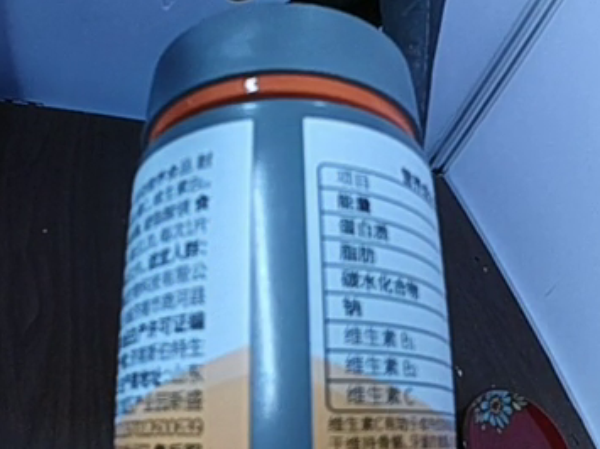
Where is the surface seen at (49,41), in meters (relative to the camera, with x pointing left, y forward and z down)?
(0.304, 0.634, -0.228)

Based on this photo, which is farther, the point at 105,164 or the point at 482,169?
the point at 482,169

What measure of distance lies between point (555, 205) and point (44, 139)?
659mm

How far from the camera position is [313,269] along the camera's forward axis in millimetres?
69

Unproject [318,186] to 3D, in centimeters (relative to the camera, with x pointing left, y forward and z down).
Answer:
(-0.2, 7.4, -0.5)

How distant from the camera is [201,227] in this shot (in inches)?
2.86

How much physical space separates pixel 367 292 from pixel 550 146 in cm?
78.6

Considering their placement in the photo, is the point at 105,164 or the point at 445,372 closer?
the point at 445,372

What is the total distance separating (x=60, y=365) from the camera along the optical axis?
0.409m

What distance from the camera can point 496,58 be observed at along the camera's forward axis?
0.839 metres

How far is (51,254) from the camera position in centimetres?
48.3

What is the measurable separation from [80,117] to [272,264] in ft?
2.091

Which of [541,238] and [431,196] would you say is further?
[541,238]

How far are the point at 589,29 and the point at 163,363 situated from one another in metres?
0.830

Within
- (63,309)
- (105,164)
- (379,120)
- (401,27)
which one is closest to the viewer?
(379,120)

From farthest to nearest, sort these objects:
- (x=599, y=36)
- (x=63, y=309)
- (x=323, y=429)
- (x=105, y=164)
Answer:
(x=599, y=36) > (x=105, y=164) > (x=63, y=309) > (x=323, y=429)

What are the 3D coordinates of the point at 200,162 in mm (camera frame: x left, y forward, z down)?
(14, 77, -8)

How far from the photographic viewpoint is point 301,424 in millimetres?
62

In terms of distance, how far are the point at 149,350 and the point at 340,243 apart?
0.028 meters

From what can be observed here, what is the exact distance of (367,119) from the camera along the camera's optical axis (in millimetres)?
81

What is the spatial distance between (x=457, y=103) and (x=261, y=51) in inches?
34.01

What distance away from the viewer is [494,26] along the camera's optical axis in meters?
0.798

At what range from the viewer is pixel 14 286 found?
1.446ft
